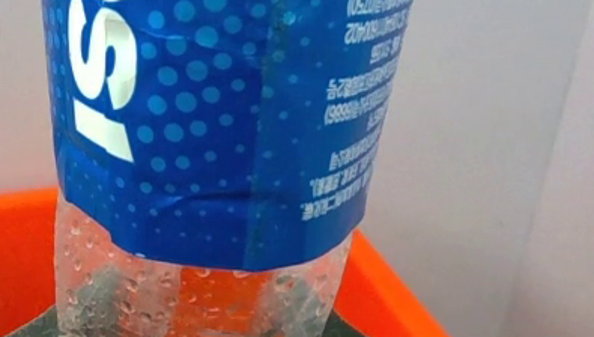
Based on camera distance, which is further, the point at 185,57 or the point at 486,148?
the point at 486,148

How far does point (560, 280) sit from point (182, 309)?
0.60 metres

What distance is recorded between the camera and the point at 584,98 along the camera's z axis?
576 millimetres

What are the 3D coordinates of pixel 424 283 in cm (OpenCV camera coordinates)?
(12.0, 11.1, 63.7)

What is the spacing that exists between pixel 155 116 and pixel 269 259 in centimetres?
2.3

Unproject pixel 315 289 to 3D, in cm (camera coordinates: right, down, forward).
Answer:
(0.2, 1.7, 9.0)

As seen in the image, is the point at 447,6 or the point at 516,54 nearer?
the point at 447,6

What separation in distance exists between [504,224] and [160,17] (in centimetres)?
61.1

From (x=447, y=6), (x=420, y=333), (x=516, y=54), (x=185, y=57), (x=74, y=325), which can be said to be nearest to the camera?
(x=185, y=57)

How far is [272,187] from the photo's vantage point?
7.6 centimetres

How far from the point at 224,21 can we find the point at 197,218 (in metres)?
0.02

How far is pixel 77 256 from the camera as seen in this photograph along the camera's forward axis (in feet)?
0.28

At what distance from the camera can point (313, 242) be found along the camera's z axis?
0.274 ft

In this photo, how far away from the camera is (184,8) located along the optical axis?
6.5 cm

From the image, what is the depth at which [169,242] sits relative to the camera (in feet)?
0.25

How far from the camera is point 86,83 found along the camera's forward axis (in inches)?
2.85

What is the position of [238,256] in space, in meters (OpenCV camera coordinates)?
(-0.007, 0.011, 0.079)

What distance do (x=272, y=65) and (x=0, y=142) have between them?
41.8 centimetres

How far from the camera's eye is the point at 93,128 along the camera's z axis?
7.4 centimetres

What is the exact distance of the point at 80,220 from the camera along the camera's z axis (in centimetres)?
8.2

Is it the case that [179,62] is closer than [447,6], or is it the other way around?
[179,62]

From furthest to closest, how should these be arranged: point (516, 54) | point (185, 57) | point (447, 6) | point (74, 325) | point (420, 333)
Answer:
point (516, 54), point (447, 6), point (420, 333), point (74, 325), point (185, 57)

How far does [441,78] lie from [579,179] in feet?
0.52
